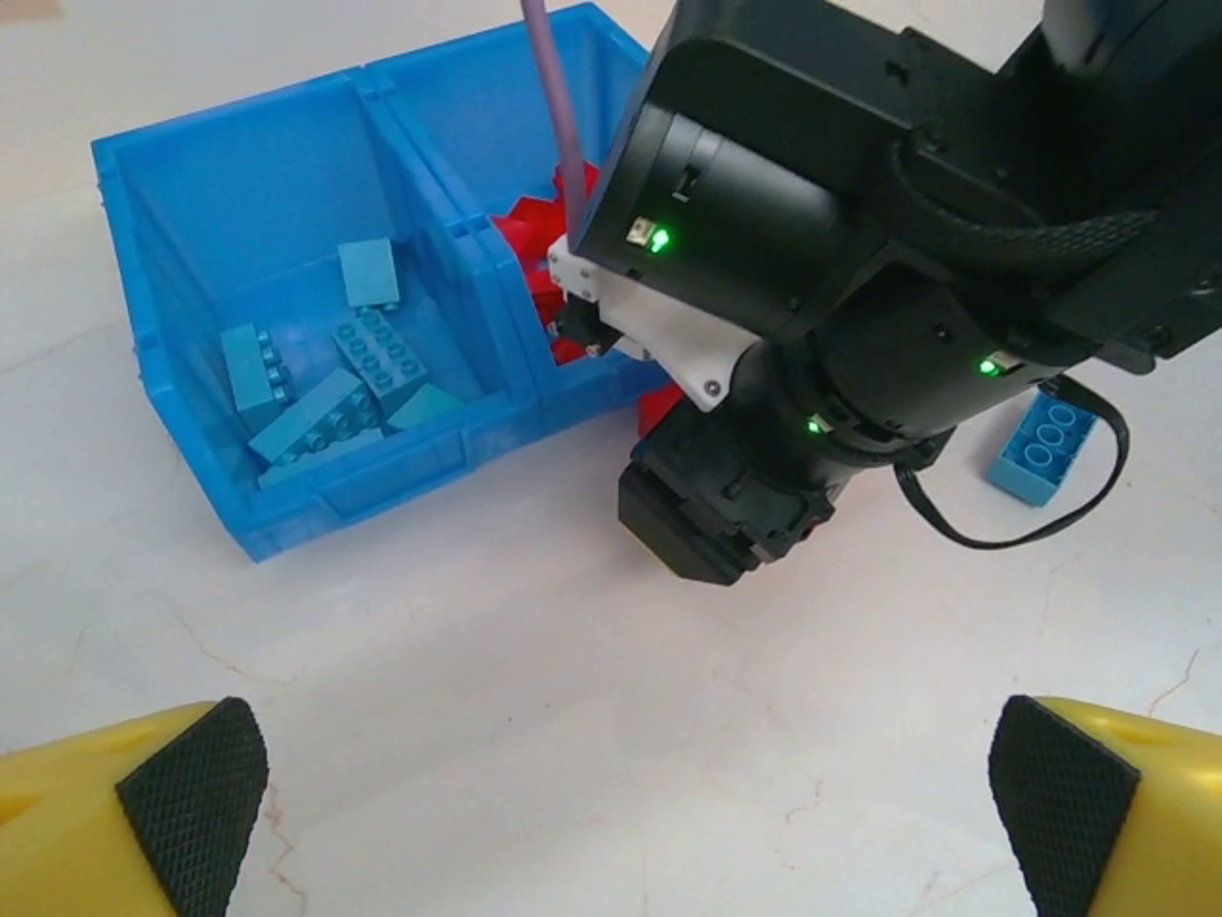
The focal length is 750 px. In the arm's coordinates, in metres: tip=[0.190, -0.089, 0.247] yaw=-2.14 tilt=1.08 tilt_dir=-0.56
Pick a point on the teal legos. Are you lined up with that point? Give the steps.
Teal legos: pixel (316, 411)
Spot straight below the gripper: (635, 912)
Gap right in the picture ≈ -0.159 m
Gap up in the picture ≈ 0.219 m
Picture right, in the arm's axes = (cos(yaw), sin(yaw)) = (cos(-2.14), sin(-2.14)) = (-0.539, -0.842)
Picture up, in the arm's axes = (-sin(yaw), cos(yaw)) = (0.842, -0.539)
Move = gap right × picture right + gap up × picture up = -0.159 × (-0.539, -0.842) + 0.219 × (0.842, -0.539) = (0.270, 0.016) m
Goal = tip + move = (0.190, -0.089) + (0.270, 0.016) = (0.460, -0.073) m
Length of the move = √(0.270² + 0.016²) = 0.270 m
Lined up (within 0.02 m)? 0.270 ≥ 0.02, so no
